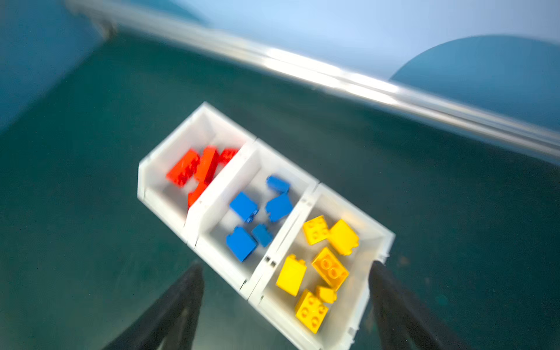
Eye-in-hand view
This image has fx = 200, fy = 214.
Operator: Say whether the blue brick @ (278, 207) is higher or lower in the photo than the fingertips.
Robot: In the photo, the blue brick @ (278, 207) appears higher than the fingertips.
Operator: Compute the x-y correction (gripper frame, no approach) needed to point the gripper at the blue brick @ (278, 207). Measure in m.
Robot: In the gripper's frame, pointing the fingers straight at the blue brick @ (278, 207) calls for a shift of 0.002 m to the left and 0.114 m down.
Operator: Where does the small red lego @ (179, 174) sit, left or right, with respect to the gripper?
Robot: It's left for the small red lego @ (179, 174).
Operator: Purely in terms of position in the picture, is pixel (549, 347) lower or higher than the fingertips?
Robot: In the picture, pixel (549, 347) appears lower than the fingertips.
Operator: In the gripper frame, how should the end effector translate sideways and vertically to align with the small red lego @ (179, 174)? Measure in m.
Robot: You'd move 0.177 m to the left and 0.074 m down.
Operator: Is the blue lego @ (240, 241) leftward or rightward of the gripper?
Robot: Left, judging by the image.
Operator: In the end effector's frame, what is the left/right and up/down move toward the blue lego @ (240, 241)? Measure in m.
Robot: The in-plane displacement from the gripper axis to the blue lego @ (240, 241) amounts to 0.063 m to the left and 0.145 m down.
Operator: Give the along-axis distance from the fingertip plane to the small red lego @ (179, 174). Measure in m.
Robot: 0.242 m or so.
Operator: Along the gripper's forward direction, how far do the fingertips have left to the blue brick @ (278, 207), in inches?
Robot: Roughly 8.2 in ahead of the tips.
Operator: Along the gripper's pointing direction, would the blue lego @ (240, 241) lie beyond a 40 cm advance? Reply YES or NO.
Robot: NO
